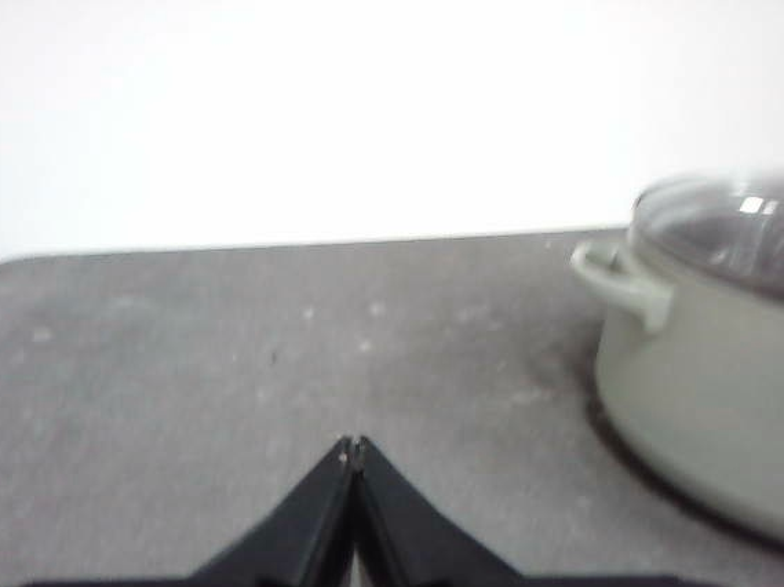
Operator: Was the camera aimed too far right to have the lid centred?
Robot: no
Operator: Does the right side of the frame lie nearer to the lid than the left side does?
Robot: yes
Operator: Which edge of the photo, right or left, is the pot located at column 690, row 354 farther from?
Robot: left
